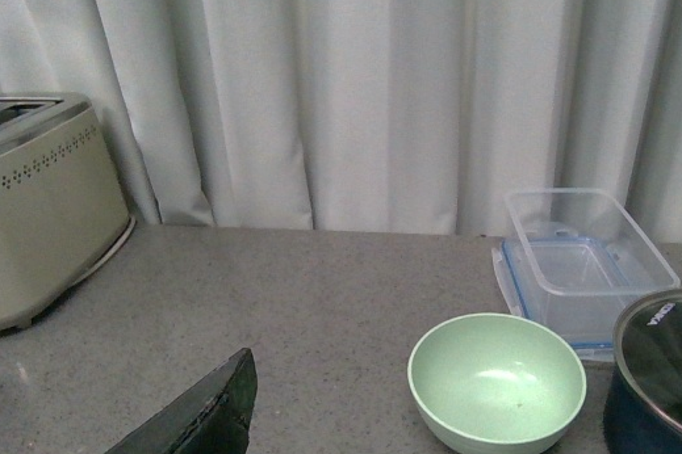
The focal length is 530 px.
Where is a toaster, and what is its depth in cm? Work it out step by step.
Location: (66, 218)
Edge pixels: (65, 95), (65, 290)
Size in pixels = 290 − 95 = 195 px
Actual size ≈ 22.1 cm
Depth = focal length × actual size / size in pixels = 530 × 22.1 / 195 = 60.1 cm
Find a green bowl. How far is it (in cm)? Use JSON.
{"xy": [498, 382], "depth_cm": 44.3}
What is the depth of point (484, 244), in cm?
66.1
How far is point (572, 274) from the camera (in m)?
0.606
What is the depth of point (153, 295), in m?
0.574
